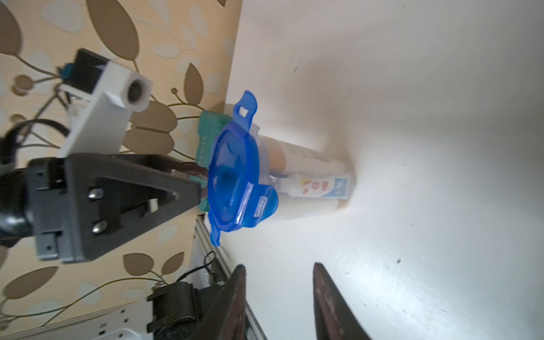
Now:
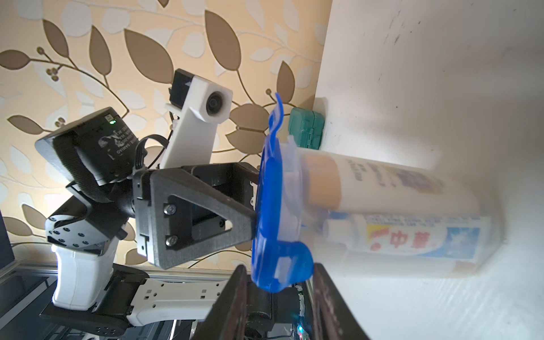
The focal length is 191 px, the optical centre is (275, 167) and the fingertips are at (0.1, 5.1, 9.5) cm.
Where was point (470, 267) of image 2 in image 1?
[343, 202]
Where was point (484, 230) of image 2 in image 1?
[348, 179]
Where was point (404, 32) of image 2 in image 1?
[300, 66]
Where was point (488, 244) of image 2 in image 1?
[350, 187]
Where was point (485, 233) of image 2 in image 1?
[349, 181]
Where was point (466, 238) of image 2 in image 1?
[342, 184]
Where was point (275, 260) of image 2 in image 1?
[257, 199]
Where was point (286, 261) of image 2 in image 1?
[264, 199]
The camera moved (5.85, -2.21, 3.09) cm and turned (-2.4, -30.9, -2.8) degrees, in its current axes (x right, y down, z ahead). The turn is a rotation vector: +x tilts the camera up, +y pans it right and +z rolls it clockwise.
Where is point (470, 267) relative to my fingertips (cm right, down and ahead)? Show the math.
Same point in image 1: (343, 202)
Lens distortion: small
Corrected for the turn = (343, 202) rotated by (2.4, 30.9, 2.8) degrees = (502, 216)
Parallax in y = 216 - 267 = -51 px
Pixels from centre = 216 - 167 = 49 px
Depth = (focal length * move down - pixels from centre * move ahead) / parallax = (191 * (-2.21) - 49 * 3.09) / (-51) = (-422.11 - 151.41) / (-51) = -573.52 / (-51) = 11.2 cm
Right of the camera ~ 11.4 cm
Down from the camera ~ 5.5 cm
Offset = (right, down, depth) - fingertips = (11.4, 5.5, 11.2) - (0.1, 5.1, 9.5) = (11.3, 0.4, 1.7) cm
Between the fingers? no
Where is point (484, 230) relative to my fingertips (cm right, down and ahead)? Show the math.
Same point in image 1: (348, 179)
Lens distortion: small
Corrected for the turn = (348, 179) rotated by (2.4, 30.9, 2.8) degrees = (516, 184)
Parallax in y = 184 - 230 = -46 px
Pixels from centre = 184 - 167 = 17 px
Depth = (focal length * move down - pixels from centre * move ahead) / parallax = (191 * (-2.21) - 17 * 3.09) / (-46) = (-422.11 - 52.53) / (-46) = -474.64 / (-46) = 10.3 cm
Right of the camera ~ 11.3 cm
Down from the camera ~ 3.2 cm
Offset = (right, down, depth) - fingertips = (11.3, 3.2, 10.3) - (0.1, 5.1, 9.5) = (11.2, -1.9, 0.8) cm
Between the fingers? no
